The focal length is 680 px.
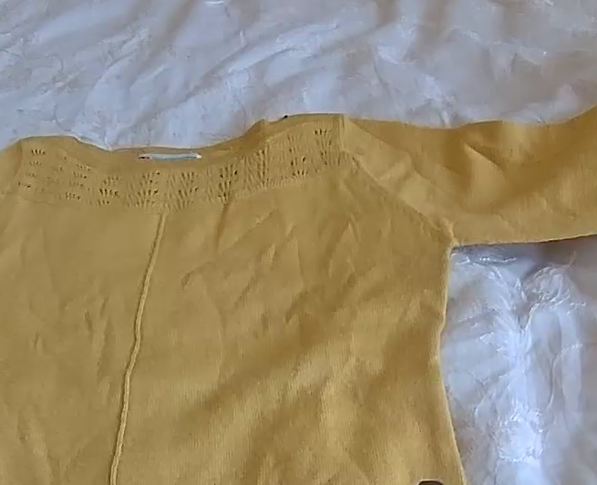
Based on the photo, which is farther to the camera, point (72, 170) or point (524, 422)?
point (72, 170)

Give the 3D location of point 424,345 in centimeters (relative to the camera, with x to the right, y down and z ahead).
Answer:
(6.9, 5.4, 36.3)

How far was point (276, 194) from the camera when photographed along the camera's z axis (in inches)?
18.99

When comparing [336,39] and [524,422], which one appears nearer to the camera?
[524,422]

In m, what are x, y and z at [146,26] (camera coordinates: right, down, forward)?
(-0.162, -0.245, 0.723)

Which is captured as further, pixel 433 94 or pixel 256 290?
pixel 433 94

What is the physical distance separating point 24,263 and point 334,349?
0.24 metres

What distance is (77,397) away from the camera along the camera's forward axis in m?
0.36

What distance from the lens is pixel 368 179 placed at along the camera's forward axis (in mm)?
486

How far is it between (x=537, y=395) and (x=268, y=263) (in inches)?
7.29

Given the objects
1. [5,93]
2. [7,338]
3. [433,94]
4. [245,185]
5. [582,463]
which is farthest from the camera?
[5,93]

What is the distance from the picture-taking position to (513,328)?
37.4 centimetres

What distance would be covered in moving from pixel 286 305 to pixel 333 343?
46 millimetres

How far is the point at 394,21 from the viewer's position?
69.1 cm

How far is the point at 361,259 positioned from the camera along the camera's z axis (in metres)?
0.42

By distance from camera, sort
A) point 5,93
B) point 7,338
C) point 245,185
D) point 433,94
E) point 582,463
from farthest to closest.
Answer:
1. point 5,93
2. point 433,94
3. point 245,185
4. point 7,338
5. point 582,463

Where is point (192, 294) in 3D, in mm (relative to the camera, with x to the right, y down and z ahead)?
(-65, 32, 417)

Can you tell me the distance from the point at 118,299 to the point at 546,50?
18.27 inches

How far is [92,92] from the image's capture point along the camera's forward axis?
0.63 meters

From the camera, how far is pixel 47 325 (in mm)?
408

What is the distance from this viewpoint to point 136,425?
13.62 inches

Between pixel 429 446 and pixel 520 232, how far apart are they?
0.17 m

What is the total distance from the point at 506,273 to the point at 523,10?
16.20 inches
